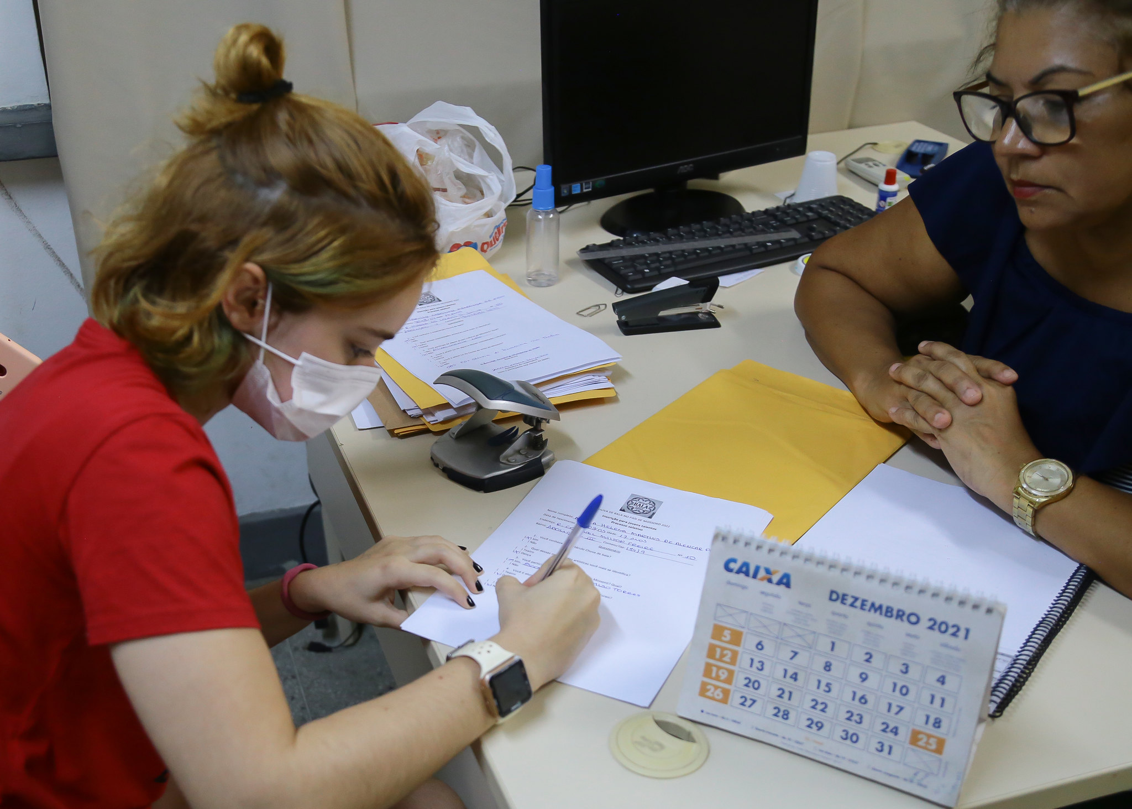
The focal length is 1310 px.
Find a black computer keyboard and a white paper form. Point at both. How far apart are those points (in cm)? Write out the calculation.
Black computer keyboard: at (722, 244), depth ~ 166.3 cm
White paper form: at (618, 563), depth ~ 109.9 cm
Gap in the image plane ~ 37.2 cm
Depth gap = 166.3 - 109.9 = 56.4 cm
Total distance = sqrt(gap in the image plane**2 + depth gap**2) = sqrt(37.2**2 + 56.4**2) = 67.6 cm
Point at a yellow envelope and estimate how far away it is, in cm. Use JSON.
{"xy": [758, 444], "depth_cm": 127.1}
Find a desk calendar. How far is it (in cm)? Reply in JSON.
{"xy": [842, 663], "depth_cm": 91.5}
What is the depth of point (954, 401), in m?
1.25
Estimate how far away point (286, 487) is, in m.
2.11
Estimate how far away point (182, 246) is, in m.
0.99
